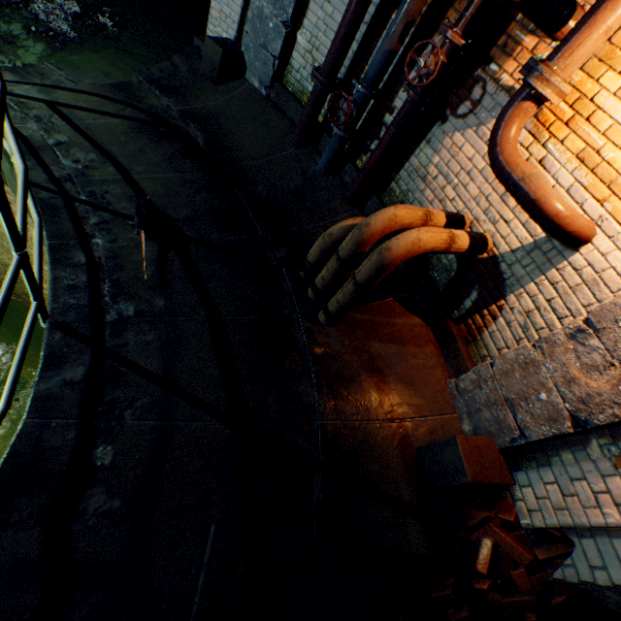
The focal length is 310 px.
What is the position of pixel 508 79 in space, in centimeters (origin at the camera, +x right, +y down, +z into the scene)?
(175, -204, 274)

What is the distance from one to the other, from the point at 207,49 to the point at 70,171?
9.36 feet

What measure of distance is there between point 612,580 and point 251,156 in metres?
5.16

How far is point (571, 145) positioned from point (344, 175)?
8.25 ft

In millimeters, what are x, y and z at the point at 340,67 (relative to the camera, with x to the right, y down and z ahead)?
(354, -2903, 3709)

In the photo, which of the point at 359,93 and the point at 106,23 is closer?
the point at 359,93

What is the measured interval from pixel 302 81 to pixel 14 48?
362 cm

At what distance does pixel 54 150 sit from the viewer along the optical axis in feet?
10.00

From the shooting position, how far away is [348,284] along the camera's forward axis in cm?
279

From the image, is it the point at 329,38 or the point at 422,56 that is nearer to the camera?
the point at 422,56

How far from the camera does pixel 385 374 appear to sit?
122 inches

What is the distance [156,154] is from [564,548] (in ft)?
17.0

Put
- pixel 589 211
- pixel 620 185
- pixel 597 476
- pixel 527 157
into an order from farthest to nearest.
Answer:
1. pixel 527 157
2. pixel 589 211
3. pixel 620 185
4. pixel 597 476

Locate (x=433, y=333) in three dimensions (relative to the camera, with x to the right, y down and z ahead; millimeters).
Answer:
(1325, 246, 3352)

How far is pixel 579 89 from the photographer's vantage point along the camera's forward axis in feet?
7.73

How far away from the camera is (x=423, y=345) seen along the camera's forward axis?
3.25 metres

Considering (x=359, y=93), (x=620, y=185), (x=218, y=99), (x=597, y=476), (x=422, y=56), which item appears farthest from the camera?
(x=218, y=99)

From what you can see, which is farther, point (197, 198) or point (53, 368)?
point (197, 198)

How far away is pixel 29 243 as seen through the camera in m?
4.74

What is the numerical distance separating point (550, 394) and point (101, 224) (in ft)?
12.9

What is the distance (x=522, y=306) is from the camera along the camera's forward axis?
2680 mm

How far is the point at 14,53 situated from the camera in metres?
3.84

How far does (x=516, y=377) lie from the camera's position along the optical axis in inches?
96.8
